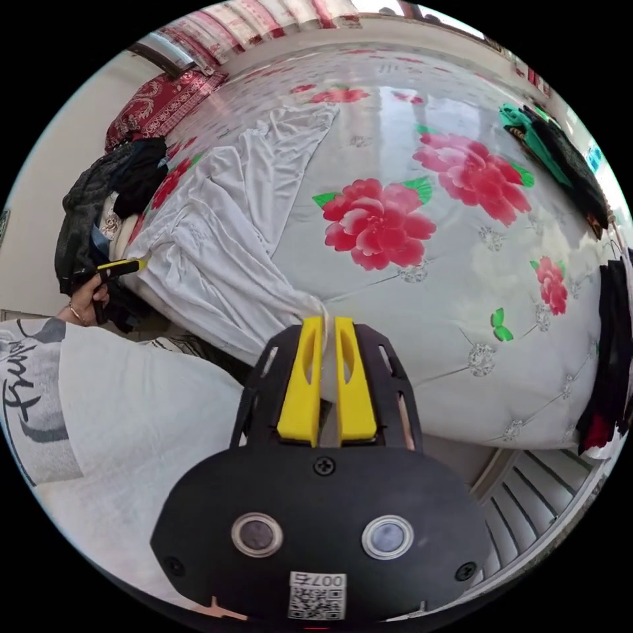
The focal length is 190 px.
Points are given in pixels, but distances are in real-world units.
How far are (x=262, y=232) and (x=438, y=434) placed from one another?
0.333 m

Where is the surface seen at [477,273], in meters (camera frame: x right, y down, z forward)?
(0.180, -0.056, 0.153)

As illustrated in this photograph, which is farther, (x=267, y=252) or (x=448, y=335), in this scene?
(x=267, y=252)

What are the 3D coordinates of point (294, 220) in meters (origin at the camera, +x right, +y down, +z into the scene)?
(-0.026, -0.136, 0.221)

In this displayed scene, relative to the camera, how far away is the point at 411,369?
16.8 centimetres

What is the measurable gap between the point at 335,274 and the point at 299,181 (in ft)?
0.529

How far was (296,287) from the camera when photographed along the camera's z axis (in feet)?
0.687

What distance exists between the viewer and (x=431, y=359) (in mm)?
162

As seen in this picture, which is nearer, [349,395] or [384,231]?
[349,395]

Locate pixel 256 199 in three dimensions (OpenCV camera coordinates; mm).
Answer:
(-84, -182, 228)

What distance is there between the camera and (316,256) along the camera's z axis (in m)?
0.206

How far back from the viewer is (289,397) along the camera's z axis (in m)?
0.070

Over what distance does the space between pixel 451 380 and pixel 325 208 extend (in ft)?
0.809

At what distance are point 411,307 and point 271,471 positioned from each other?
7.07 inches

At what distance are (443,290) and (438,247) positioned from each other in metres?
0.050

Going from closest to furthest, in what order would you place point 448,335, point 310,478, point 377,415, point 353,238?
point 310,478 → point 377,415 → point 448,335 → point 353,238

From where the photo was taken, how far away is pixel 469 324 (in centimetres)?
15.1

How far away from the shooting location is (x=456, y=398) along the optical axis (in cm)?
15.1

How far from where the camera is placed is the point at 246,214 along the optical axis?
0.229 metres

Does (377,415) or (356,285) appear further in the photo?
(356,285)

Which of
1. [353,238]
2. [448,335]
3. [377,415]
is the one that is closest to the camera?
[377,415]

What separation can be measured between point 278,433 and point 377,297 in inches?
6.30

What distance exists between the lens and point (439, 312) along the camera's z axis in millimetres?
163
